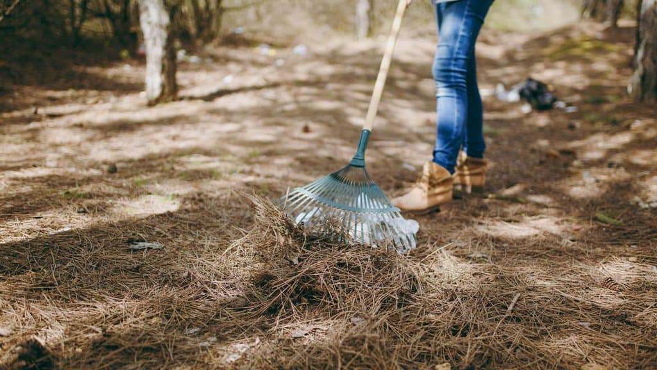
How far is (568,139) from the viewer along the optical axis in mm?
3775

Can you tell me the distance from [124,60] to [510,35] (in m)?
8.83

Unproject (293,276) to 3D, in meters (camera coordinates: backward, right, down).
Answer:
(-1.38, -0.12, 0.33)

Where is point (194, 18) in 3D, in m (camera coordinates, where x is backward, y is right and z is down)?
(-7.44, -2.59, -3.19)

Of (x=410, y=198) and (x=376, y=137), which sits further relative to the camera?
(x=376, y=137)

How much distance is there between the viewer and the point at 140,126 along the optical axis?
3.54 m

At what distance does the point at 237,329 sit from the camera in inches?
48.2

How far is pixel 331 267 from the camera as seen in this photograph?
4.70ft

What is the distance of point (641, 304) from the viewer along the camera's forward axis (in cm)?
137

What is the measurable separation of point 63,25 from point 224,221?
5.02 m

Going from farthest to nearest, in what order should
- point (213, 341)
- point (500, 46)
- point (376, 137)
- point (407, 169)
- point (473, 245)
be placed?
point (500, 46) > point (376, 137) > point (407, 169) > point (473, 245) > point (213, 341)

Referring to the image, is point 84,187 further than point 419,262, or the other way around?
point 84,187

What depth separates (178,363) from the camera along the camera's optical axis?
106 cm

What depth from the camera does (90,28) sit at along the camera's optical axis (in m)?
5.72

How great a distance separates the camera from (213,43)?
773 cm

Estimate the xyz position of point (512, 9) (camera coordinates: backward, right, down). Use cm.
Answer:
(-1298, 617, -589)

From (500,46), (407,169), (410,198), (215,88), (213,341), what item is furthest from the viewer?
(500,46)

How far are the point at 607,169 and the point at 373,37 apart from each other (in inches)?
281

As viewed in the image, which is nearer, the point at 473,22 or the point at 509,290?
the point at 509,290

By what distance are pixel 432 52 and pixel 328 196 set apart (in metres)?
6.11

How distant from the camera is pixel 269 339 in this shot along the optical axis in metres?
1.17

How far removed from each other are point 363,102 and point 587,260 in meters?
3.38

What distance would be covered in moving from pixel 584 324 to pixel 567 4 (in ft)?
58.5
